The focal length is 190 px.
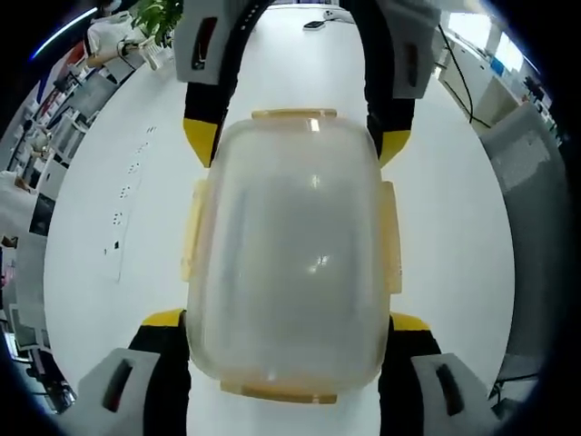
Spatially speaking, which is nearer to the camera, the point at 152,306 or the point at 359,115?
the point at 152,306

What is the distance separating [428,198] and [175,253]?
0.923 ft

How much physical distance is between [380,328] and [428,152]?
0.223 meters

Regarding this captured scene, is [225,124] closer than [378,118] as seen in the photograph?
No

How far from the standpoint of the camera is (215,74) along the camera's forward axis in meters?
0.061

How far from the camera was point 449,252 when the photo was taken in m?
0.149

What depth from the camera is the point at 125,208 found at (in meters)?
0.210

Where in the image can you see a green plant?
(159, 16)

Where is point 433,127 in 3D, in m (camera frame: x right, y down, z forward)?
(0.217, -0.144, 0.199)

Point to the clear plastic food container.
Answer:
[290,254]

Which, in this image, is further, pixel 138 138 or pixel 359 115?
pixel 138 138

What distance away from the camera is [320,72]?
0.253m

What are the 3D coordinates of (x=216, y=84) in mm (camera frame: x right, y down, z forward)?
(-33, -65, 67)

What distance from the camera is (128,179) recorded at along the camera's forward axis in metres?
0.228

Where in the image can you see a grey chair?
(531,182)

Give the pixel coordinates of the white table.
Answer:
(100, 191)

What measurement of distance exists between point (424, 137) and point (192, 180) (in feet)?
1.006

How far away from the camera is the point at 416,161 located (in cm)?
18.4

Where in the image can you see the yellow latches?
[281, 393]

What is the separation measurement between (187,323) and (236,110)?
0.267m

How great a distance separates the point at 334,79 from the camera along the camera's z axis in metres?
0.243

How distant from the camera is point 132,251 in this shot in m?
0.187
